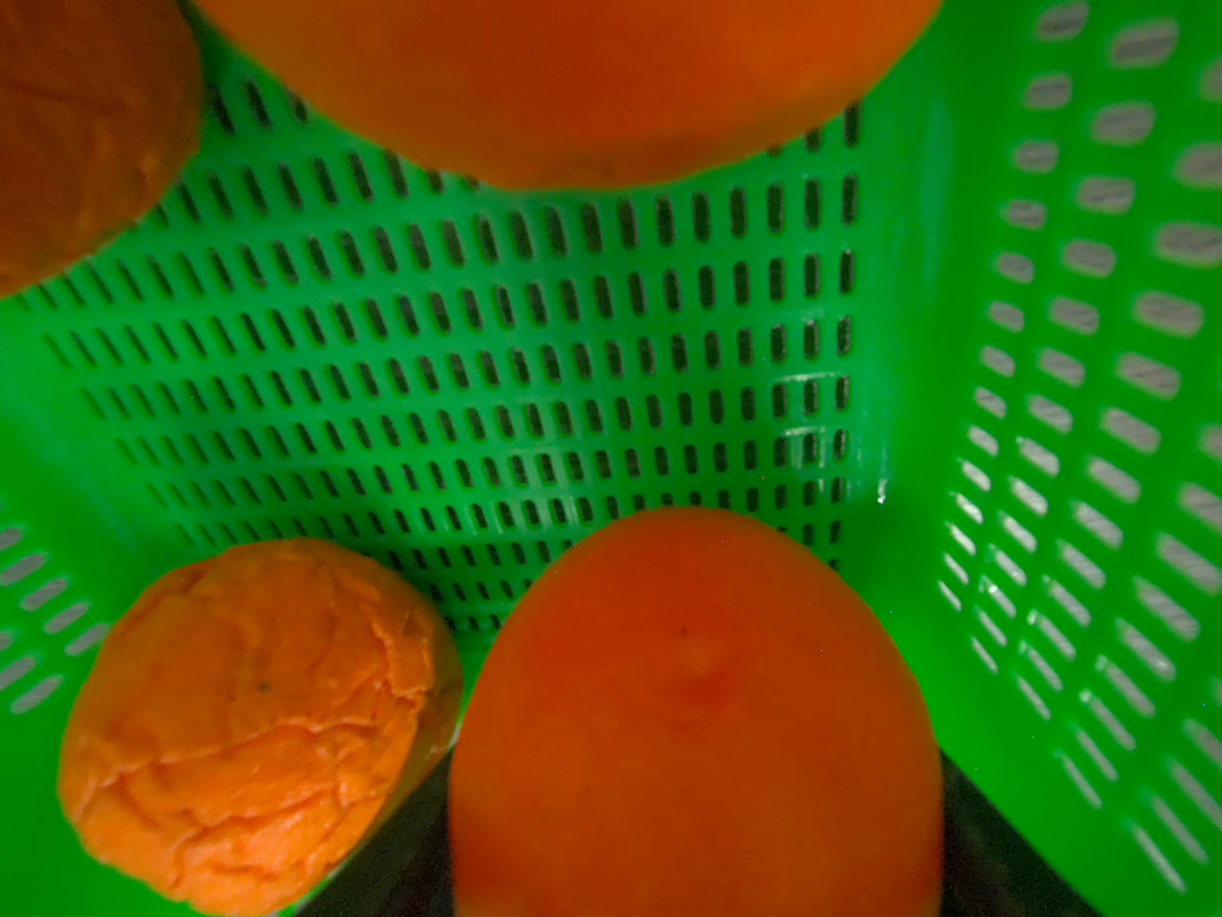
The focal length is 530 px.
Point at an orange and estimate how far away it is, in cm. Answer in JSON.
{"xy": [697, 777], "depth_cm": 6.1}
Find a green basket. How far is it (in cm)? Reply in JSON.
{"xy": [1029, 337], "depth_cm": 7.9}
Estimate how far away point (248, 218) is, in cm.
9.4
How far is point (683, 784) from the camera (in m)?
0.06
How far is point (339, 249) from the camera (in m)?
0.10
